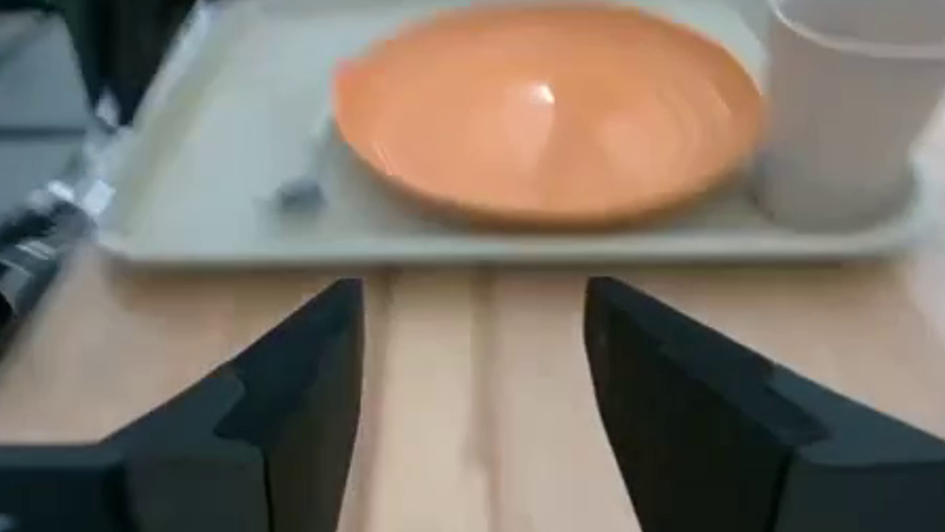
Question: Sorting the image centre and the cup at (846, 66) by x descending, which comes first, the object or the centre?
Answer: The object

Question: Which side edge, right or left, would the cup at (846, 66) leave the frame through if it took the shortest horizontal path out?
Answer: Right

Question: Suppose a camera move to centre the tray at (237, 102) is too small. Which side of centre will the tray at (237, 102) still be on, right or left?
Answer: Left

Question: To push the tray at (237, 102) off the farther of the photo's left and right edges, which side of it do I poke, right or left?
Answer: Left

